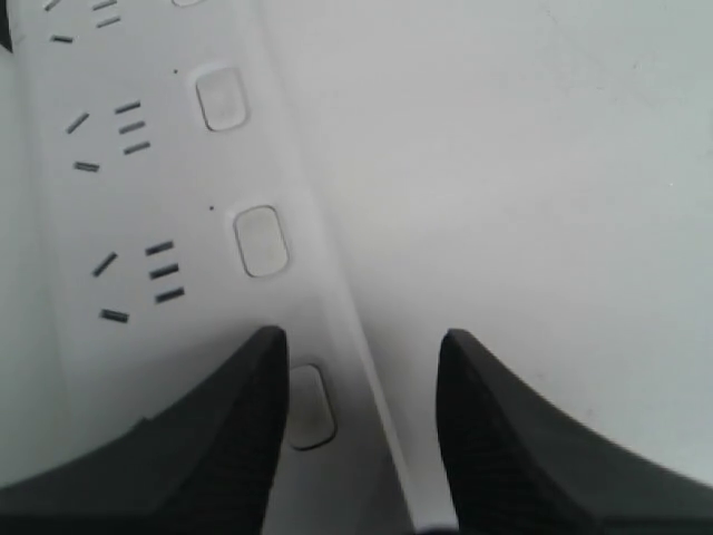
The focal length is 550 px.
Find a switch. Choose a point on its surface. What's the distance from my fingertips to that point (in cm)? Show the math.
Where the fingertips would meet: at (362, 398), depth ≈ 12.0 cm
Switch: at (310, 407), depth ≈ 12.1 cm
Forward = object depth − fingertip depth = 12.1 − 12.0 = 0.1 cm
Right of the fingertips ≈ -1.2 cm
Down from the fingertips ≈ 0.2 cm
Distance = √(forward² + right² + down²) = √(0.1² + (-1.2)² + 0.2²) = 1.2 cm
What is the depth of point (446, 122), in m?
0.16
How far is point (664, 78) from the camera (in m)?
0.15
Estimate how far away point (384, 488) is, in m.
0.12
